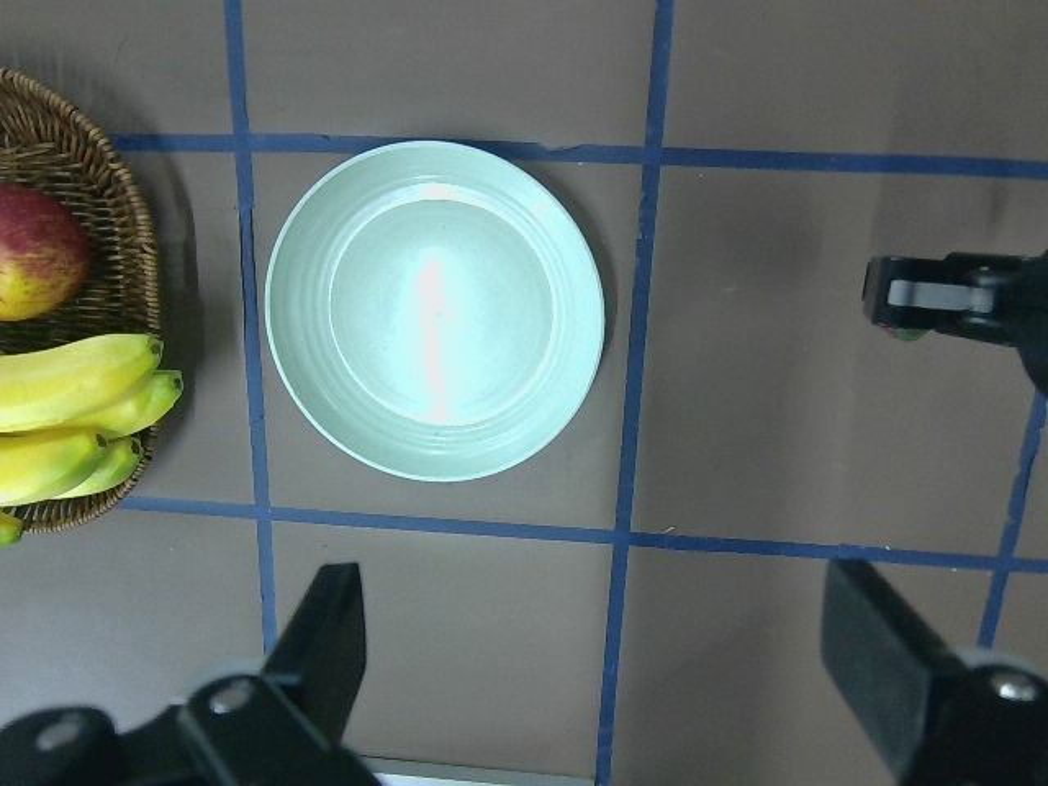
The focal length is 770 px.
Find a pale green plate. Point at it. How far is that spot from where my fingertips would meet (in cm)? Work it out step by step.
Where the fingertips would meet: pixel (592, 576), depth ≈ 15.9 cm
Pale green plate: pixel (434, 303), depth ≈ 45.6 cm
Ahead = object depth - fingertip depth = 45.6 - 15.9 = 29.7 cm
Right of the fingertips ≈ -7.2 cm
Down from the fingertips ≈ -9.0 cm
Distance = √(ahead² + right² + down²) = √(29.7² + (-7.2)² + (-9.0)²) = 31.9 cm
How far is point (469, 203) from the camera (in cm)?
43.6
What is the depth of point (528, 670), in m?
0.53
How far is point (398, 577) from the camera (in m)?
0.52
